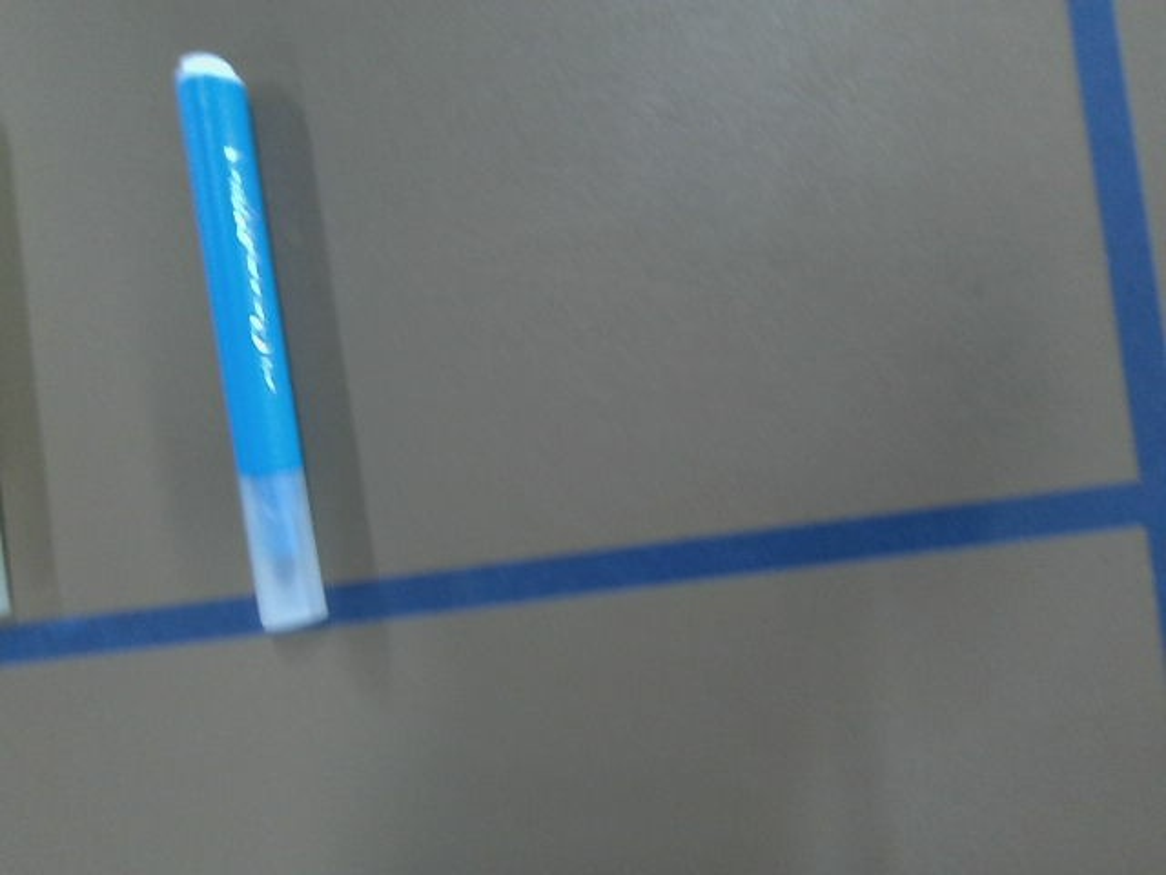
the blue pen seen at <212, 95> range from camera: 19.9 cm
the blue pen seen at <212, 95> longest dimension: 13.9 cm
